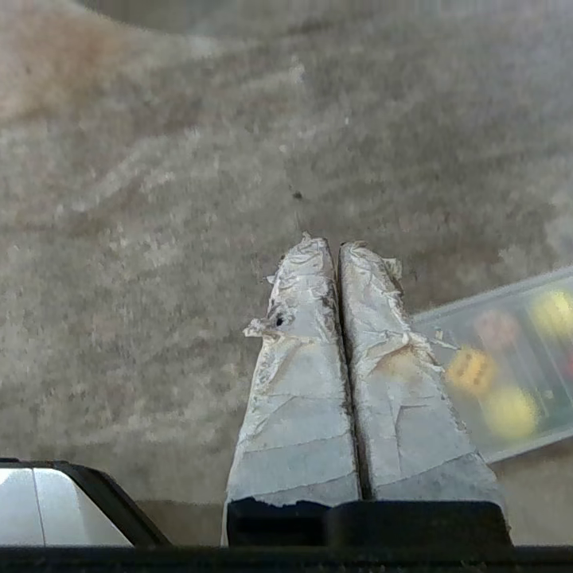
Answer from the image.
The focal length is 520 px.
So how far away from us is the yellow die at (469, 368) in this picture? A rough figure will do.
Around 63cm.

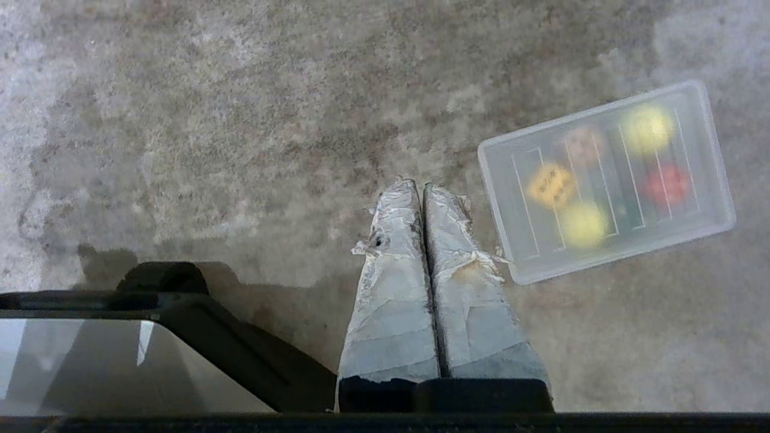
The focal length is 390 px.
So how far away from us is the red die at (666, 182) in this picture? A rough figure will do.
Around 48cm.

